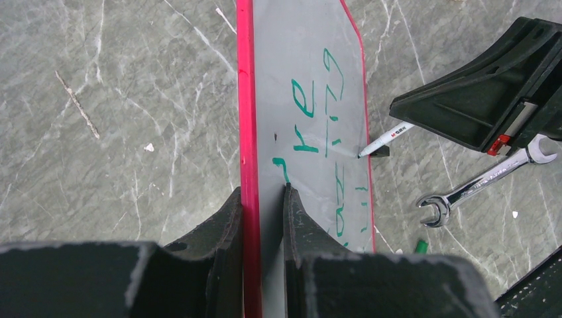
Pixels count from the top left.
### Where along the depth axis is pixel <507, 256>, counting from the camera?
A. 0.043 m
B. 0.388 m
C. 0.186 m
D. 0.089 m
B.

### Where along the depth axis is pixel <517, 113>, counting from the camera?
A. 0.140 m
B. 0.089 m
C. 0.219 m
C.

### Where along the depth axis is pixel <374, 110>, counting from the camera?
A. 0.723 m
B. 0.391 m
B.

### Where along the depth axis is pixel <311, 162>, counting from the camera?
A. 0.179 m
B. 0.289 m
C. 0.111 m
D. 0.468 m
A.

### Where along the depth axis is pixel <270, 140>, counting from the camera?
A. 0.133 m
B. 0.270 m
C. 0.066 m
A.

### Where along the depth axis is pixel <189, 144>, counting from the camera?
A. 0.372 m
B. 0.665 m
A.

